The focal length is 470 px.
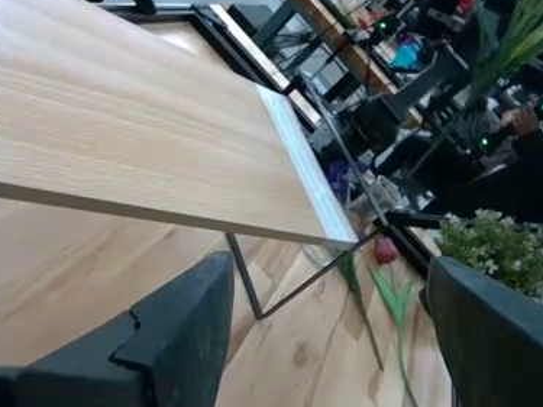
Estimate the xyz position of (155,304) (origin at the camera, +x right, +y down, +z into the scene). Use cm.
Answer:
(-1.9, 1.7, 7.8)

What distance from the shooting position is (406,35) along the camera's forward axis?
7.031 ft

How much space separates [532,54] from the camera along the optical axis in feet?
1.740

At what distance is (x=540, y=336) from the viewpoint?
66 millimetres

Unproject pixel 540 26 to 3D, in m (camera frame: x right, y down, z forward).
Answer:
(0.312, -0.205, 0.523)

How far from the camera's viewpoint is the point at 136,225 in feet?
1.557

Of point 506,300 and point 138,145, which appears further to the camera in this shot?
point 138,145

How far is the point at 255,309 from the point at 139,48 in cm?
29.1

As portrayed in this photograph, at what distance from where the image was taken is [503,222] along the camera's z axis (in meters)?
0.725

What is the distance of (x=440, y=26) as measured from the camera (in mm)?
569

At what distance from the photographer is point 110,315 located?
0.397 m

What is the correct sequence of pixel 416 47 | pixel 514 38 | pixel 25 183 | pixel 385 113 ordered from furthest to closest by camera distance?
pixel 416 47 → pixel 385 113 → pixel 514 38 → pixel 25 183

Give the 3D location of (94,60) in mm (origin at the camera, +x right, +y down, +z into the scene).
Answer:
(-122, -99, 328)

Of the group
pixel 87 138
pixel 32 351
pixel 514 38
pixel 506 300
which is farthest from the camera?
pixel 514 38

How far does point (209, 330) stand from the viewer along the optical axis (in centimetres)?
8.5

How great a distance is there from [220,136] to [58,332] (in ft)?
0.633

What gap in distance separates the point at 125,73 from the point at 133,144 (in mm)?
71

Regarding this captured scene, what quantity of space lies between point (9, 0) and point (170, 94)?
0.389ft

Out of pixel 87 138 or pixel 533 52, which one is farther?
pixel 533 52

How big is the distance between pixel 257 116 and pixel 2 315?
26.5cm

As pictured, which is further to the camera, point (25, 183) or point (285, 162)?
point (285, 162)

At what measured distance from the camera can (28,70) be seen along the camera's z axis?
0.912 ft

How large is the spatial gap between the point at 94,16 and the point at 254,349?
13.23 inches
